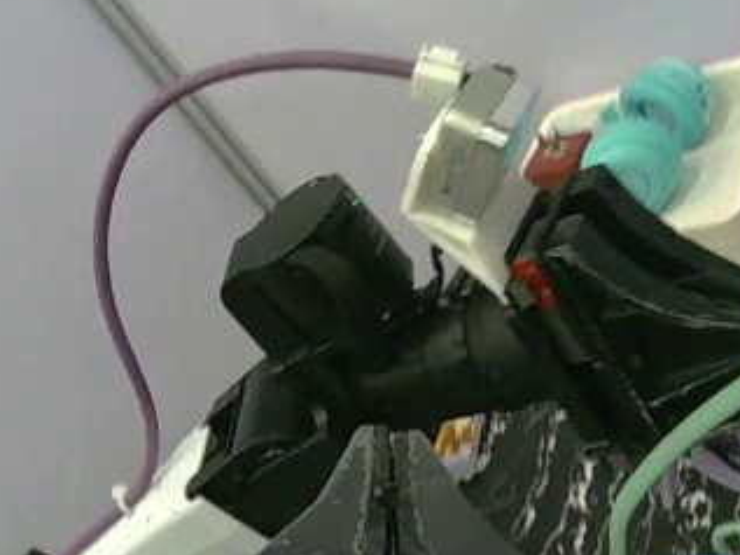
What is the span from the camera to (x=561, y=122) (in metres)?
0.947

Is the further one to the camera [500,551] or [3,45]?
[3,45]

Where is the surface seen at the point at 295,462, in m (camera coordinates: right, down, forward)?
(-0.032, 0.081, 0.397)

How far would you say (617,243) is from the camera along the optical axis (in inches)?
13.53

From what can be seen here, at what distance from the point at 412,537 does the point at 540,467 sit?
0.930 m

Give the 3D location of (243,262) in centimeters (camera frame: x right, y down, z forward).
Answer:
(-5.0, -0.6, 37.1)

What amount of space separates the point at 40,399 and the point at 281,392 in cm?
70.1

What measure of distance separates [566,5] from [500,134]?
65.2 centimetres

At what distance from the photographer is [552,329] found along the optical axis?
332 mm

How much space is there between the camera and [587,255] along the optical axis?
317 mm

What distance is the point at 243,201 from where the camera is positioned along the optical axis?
1266 mm

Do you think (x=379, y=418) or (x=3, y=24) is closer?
(x=379, y=418)

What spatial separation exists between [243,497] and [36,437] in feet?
2.240

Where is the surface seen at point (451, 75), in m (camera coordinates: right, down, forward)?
(0.029, -0.070, 0.324)

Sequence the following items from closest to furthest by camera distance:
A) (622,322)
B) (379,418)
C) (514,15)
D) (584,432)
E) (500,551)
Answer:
(500,551)
(622,322)
(584,432)
(379,418)
(514,15)

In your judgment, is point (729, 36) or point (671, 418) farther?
point (729, 36)

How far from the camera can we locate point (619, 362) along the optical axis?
1.093 feet

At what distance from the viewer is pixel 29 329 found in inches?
40.55

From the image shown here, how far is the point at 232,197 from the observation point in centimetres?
125.5

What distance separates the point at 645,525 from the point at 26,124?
80.3 cm

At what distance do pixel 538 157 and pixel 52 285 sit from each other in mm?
569

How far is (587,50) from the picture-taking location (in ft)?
3.019

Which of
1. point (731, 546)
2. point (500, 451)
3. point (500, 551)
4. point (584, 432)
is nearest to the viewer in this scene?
point (500, 551)
